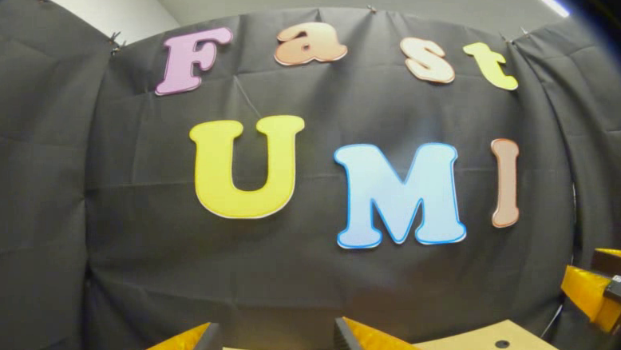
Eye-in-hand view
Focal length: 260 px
In this picture, how far from the camera is point x=156, y=161? No need to be exact.
=> 78 centimeters
Find the distance between point x=223, y=102 and point x=308, y=176. No need to be exact.
=> 44 centimeters
Is it point x=223, y=102 or point x=318, y=247 that's closer to the camera?
=> point x=318, y=247
Now find how far point x=418, y=88 is from point x=156, y=161. No need to be exact.
=> 100 centimeters
From this vantage point, how far off is point x=188, y=244? No need to be exact.
=> 70 centimeters
Let me know the depth of point x=195, y=251. No need to be exact.
=> 69 centimeters
In this image, is point x=418, y=88 over 190 centimeters away from the camera? Yes or no?
=> no
